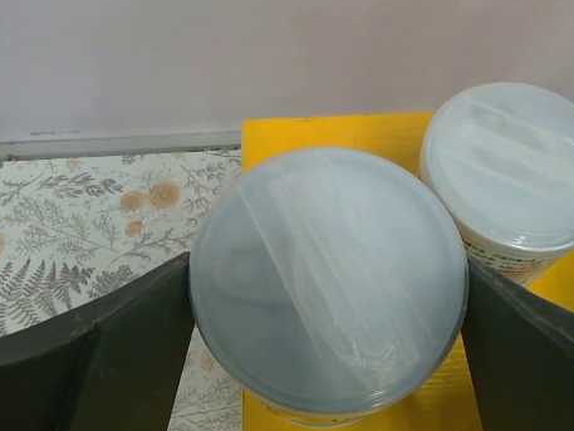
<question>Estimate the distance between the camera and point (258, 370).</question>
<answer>From the lens, point (258, 370) is about 11.8 cm away.</answer>
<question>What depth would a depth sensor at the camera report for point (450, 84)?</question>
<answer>The camera's distance to point (450, 84) comes out to 60.2 cm.</answer>
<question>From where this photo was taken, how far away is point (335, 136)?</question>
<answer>Judging by eye, point (335, 136) is 25.1 cm from the camera.</answer>
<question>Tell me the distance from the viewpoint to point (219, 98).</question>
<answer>Point (219, 98) appears at a camera distance of 62.1 cm.</answer>
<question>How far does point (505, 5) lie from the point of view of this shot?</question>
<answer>In camera coordinates, point (505, 5) has a depth of 49.1 cm.</answer>
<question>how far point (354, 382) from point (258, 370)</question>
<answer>The segment joining point (354, 382) and point (258, 370) has a length of 2.3 cm.</answer>
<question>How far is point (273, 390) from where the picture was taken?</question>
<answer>Point (273, 390) is at a depth of 11.6 cm.</answer>
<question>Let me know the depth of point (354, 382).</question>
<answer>Measured from the camera, point (354, 382) is 11.3 cm away.</answer>
